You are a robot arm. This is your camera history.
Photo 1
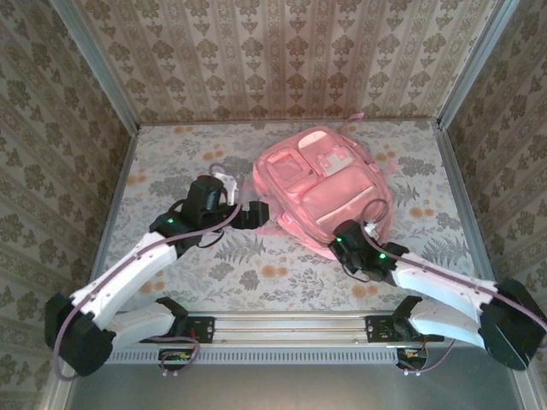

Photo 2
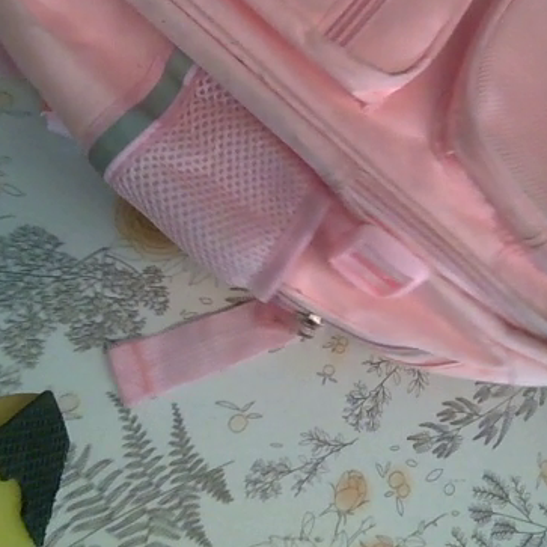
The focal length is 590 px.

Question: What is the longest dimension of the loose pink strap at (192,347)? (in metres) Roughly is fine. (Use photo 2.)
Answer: Around 0.09 meters

